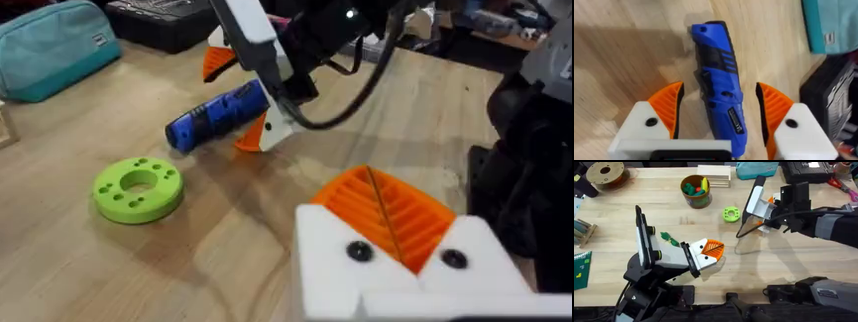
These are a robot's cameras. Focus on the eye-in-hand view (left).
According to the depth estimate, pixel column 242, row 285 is 32 centimeters from the camera.
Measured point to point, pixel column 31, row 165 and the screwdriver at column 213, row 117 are 22 centimeters apart.
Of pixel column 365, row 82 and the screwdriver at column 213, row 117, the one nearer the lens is the screwdriver at column 213, row 117.
